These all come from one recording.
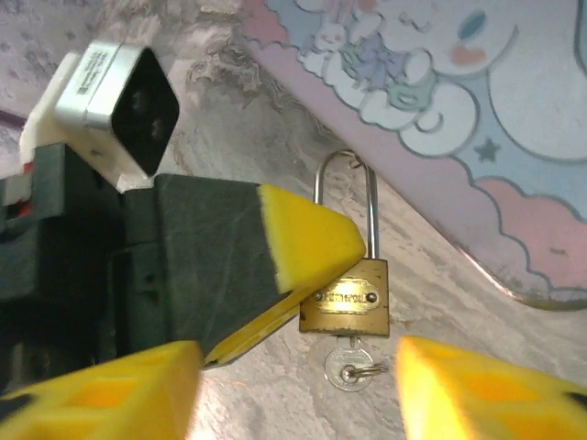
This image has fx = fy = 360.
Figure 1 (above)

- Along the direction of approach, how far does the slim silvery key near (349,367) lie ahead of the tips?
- ~5.8 centimeters
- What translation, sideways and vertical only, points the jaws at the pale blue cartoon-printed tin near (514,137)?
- right 5.2 centimeters, then up 5.3 centimeters
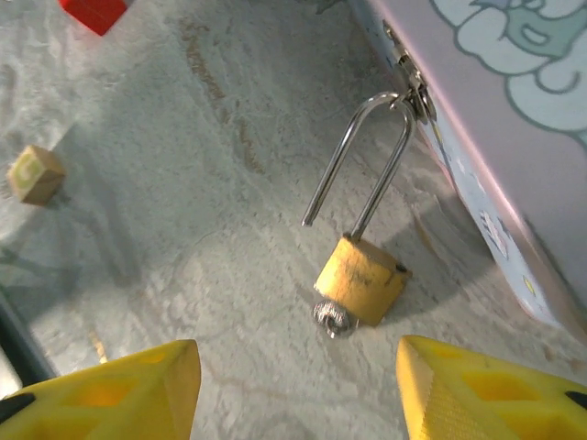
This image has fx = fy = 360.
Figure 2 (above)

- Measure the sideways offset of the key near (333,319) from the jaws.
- right 1.6 centimeters
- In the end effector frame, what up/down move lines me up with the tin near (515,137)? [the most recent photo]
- up 5.7 centimeters
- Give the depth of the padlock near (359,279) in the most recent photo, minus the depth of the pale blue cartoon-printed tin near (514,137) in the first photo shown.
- 4.8 centimeters
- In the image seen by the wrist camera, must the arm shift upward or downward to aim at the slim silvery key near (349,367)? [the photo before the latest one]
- down
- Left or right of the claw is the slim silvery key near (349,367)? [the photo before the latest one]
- right
